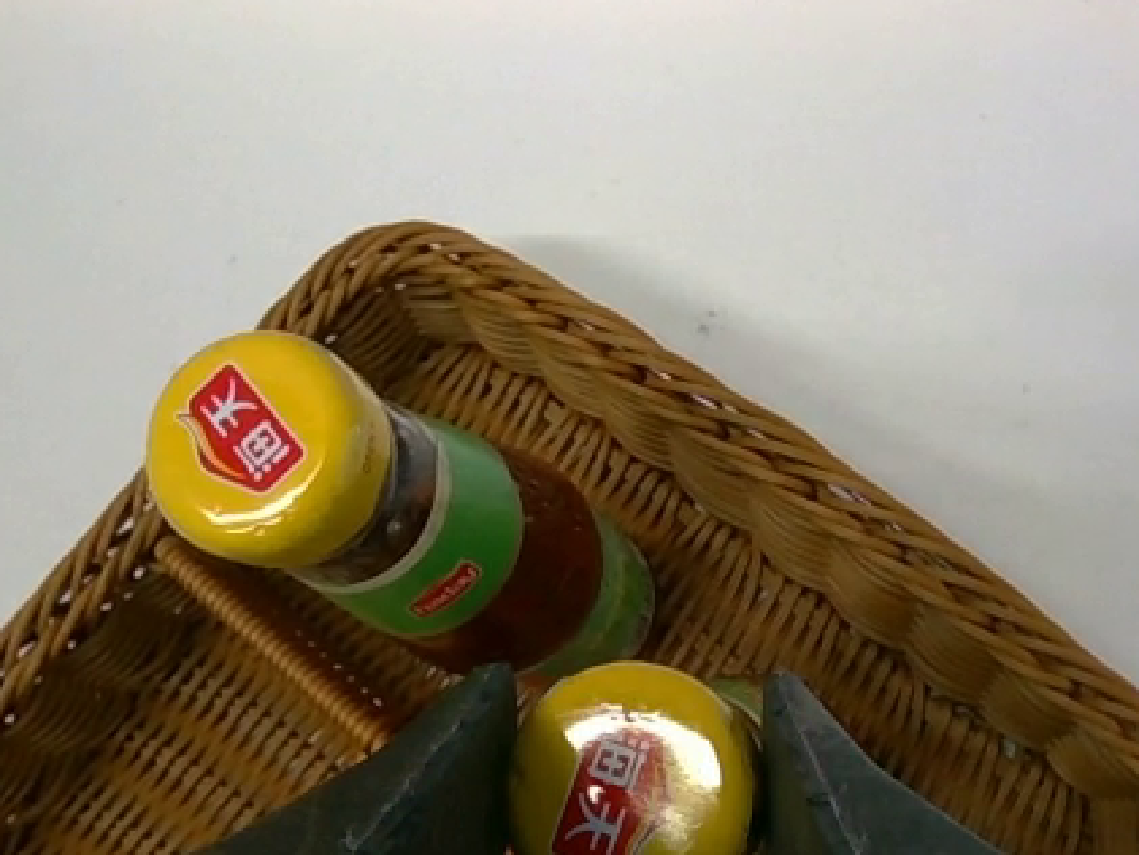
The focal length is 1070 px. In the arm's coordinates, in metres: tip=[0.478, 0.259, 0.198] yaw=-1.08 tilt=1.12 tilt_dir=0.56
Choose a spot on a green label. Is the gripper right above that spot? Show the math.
Green label: pixel (447, 580)
Where the gripper would land: (638, 695)
Error right in the image ~ -0.040 m
Error up in the image ~ 0.023 m
Image right, in the arm's axes = (cos(yaw), sin(yaw)) = (cos(-1.08), sin(-1.08)) = (0.471, -0.882)
Image up, in the arm's axes = (-sin(yaw), cos(yaw)) = (0.882, 0.471)
Move = error right * image right + error up * image up = -0.040 * (0.471, -0.882) + 0.023 * (0.882, 0.471) = (0.001, 0.046) m
Goal = tip + move = (0.478, 0.259) + (0.001, 0.046) = (0.479, 0.305) m
Length of the move = sqrt(0.001**2 + 0.046**2) = 0.046 m
Lined up (within 0.02 m)? 0.046 >= 0.02, so no
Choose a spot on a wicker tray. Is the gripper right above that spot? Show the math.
Wicker tray: pixel (171, 691)
Where the gripper would land: (638, 695)
Error right in the image ~ -0.181 m
Error up in the image ~ 0.022 m
Image right, in the arm's axes = (cos(yaw), sin(yaw)) = (cos(-1.08), sin(-1.08)) = (0.471, -0.882)
Image up, in the arm's axes = (-sin(yaw), cos(yaw)) = (0.882, 0.471)
Move = error right * image right + error up * image up = -0.181 * (0.471, -0.882) + 0.022 * (0.882, 0.471) = (-0.066, 0.170) m
Goal = tip + move = (0.478, 0.259) + (-0.066, 0.170) = (0.412, 0.429) m
Length of the move = sqrt((-0.066)**2 + 0.170**2) = 0.182 m
Lined up (within 0.02 m)? 0.182 >= 0.02, so no
